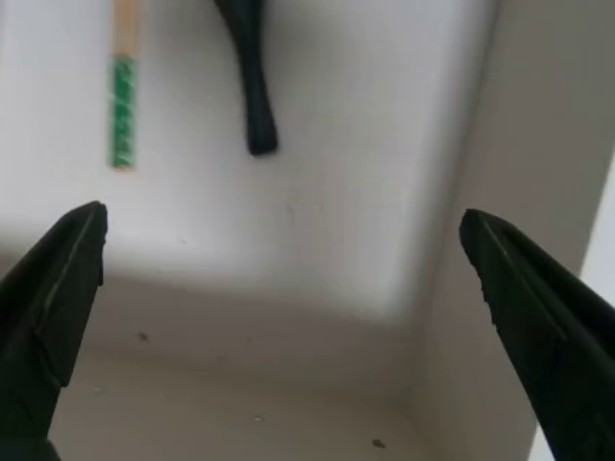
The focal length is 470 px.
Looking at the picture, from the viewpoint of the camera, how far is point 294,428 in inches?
12.00

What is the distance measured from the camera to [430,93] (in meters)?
0.333

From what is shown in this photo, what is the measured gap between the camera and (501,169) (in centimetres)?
28.9

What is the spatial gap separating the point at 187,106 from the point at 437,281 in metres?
0.212

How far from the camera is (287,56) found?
319 millimetres

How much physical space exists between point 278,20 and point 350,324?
0.217m

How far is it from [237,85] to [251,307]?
0.513 ft

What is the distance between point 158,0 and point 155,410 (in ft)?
0.882

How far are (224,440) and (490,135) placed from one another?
0.250 meters

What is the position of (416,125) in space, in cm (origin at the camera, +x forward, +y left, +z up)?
(33.7, -7.5, 7.4)

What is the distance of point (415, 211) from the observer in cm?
34.6

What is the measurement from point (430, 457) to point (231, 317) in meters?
0.157

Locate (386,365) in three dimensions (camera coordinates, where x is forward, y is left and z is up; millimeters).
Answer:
(350, -56, -99)

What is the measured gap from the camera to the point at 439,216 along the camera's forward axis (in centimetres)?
34.4

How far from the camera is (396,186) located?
13.53 inches

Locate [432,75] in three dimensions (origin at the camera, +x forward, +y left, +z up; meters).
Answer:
(0.330, -0.084, 0.106)

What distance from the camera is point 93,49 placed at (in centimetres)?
30.4

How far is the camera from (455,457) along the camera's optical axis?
0.281 metres
